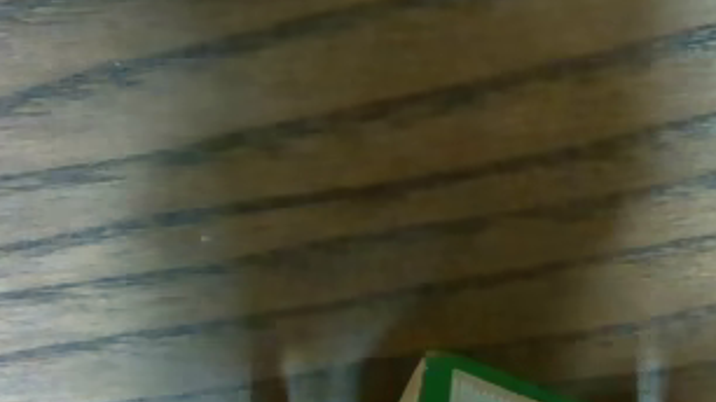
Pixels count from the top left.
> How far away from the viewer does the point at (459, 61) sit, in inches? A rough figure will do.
~3 in
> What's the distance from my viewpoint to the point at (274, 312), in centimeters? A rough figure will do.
~10 cm
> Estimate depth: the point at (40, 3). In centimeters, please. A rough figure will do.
~9 cm
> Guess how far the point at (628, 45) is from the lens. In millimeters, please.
~80 mm
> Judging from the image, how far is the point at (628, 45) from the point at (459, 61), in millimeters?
~19 mm
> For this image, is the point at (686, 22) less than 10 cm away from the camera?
yes
